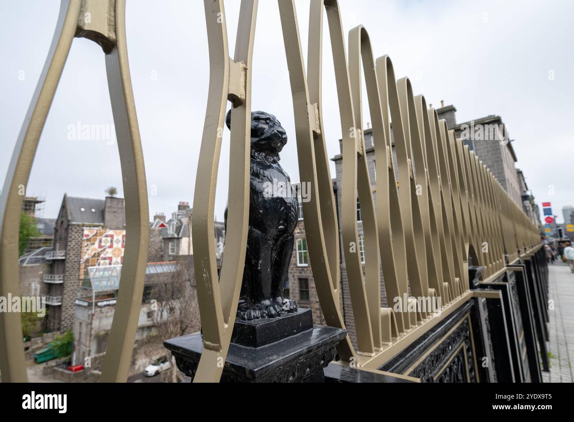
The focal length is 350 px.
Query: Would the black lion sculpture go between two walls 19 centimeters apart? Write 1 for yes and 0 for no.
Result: 1
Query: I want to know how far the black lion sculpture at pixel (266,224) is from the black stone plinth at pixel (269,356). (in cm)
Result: I get 24.5 centimeters.
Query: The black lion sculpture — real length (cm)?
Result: around 40.6 centimeters
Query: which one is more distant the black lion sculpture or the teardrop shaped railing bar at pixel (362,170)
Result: That's the teardrop shaped railing bar.
